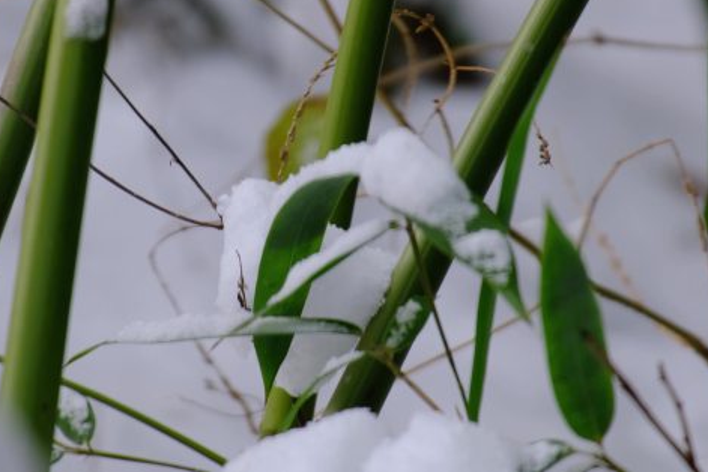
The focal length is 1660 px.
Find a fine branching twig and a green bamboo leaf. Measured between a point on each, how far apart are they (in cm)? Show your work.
Fine branching twig: pixel (704, 247), depth ≈ 57.9 cm
Green bamboo leaf: pixel (217, 331), depth ≈ 49.7 cm
Offset in the image plane ≈ 16.7 cm
Depth offset = 57.9 - 49.7 = 8.2 cm
Straight-line distance = √(offset in the image plane² + depth offset²) = √(16.7² + 8.2²) = 18.6 cm
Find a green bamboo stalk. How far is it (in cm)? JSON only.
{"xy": [2, 146], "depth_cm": 54.4}
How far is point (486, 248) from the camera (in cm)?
45.8
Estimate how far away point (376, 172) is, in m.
0.466
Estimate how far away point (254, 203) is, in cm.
54.8
